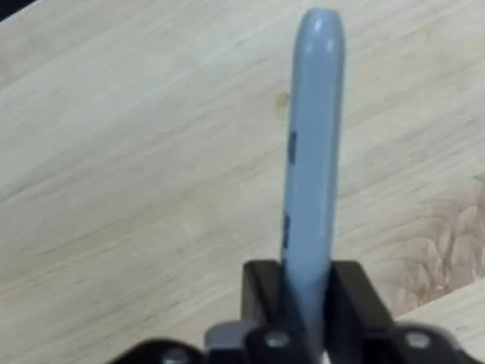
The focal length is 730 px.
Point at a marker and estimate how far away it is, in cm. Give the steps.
Position in the image: (314, 138)
Endpoints: (285, 179), (337, 182)
Span in the image = √((337 − 285)² + (182 − 179)²) = 52 px
True span ≈ 1.1 cm
Distance = focal length × true span ÷ span in the image = 730 × 1.1 ÷ 52 = 15.4 cm
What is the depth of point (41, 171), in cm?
32.3
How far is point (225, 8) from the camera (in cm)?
30.0
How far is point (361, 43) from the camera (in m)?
0.298
